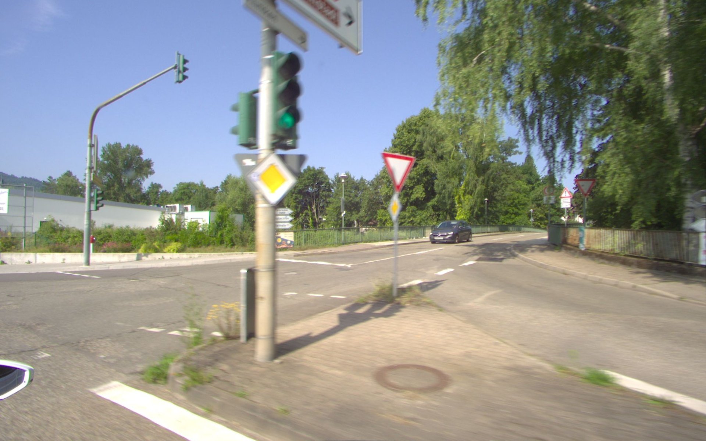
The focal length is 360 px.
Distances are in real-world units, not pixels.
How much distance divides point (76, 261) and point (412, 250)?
53.5 ft

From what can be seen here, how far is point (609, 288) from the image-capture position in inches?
336

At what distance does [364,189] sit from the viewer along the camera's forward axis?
203 feet

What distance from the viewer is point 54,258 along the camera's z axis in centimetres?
1664

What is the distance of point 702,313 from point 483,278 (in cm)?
463

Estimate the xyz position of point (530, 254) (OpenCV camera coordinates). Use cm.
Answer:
(755, 110, 1542)

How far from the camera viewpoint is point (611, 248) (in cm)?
1193

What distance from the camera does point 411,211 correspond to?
4652cm

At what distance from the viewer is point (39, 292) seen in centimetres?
918

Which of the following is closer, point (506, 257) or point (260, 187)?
point (260, 187)

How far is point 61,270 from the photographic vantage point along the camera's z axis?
45.6ft

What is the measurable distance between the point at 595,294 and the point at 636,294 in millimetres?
835

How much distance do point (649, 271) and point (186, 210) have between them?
81.3 m

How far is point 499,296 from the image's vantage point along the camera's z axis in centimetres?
764

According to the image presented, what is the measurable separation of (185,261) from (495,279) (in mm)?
12185

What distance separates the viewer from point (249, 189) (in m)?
71.8

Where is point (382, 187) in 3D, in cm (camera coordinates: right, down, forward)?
(414, -537, 5141)

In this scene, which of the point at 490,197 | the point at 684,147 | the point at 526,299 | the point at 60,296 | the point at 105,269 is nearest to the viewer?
the point at 526,299

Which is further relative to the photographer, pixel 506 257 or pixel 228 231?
pixel 228 231

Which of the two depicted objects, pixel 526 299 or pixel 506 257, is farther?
pixel 506 257

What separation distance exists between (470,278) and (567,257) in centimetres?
662

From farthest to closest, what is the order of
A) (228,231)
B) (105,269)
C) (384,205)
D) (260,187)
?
1. (384,205)
2. (228,231)
3. (105,269)
4. (260,187)

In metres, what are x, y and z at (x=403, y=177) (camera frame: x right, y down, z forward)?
(1.00, -0.95, 7.12)
